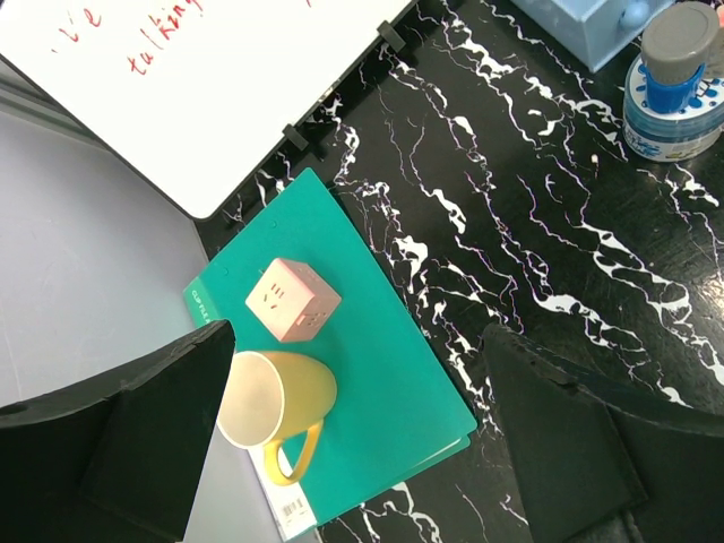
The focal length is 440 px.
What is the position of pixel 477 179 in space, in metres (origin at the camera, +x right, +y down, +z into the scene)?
(0.106, -0.089, 0.407)

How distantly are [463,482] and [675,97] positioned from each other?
32.4 cm

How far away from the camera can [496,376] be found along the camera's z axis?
13.8cm

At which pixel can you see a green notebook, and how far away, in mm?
(373, 373), 431 mm

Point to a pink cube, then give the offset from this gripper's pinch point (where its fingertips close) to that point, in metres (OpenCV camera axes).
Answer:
[294,296], offset (-0.063, 0.001, 0.269)

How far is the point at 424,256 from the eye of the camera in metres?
0.42

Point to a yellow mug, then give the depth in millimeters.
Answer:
(272,402), 393 millimeters

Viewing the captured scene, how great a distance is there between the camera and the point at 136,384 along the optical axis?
0.09m

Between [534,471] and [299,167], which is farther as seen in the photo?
[299,167]

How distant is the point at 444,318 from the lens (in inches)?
15.99

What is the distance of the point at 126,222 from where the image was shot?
553 millimetres

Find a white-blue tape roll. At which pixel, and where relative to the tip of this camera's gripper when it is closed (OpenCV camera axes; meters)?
[677,117], offset (0.199, -0.119, 0.124)

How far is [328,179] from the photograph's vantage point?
0.49 meters

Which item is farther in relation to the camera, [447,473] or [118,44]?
[118,44]

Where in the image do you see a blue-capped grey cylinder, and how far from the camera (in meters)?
(679, 50), 0.222 meters

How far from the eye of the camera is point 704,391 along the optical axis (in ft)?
1.00

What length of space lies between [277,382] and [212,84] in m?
0.33

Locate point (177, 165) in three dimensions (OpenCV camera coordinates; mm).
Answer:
(-220, -130, 517)

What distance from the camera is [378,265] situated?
1.459ft

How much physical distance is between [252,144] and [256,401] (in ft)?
0.94

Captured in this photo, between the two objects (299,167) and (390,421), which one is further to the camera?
(299,167)

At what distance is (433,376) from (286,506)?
215 millimetres
